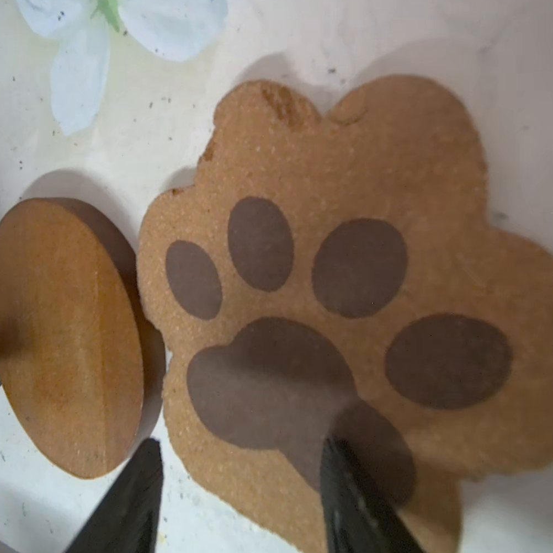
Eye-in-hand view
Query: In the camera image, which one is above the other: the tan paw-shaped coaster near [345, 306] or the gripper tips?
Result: The tan paw-shaped coaster near [345, 306].
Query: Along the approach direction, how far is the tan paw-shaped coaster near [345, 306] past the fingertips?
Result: 1.3 cm.
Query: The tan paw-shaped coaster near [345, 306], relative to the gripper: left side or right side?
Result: Right.
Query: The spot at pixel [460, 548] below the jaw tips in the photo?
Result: Yes.
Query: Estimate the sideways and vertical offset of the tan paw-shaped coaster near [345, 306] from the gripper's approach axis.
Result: Right by 2.7 cm, up by 3.5 cm.
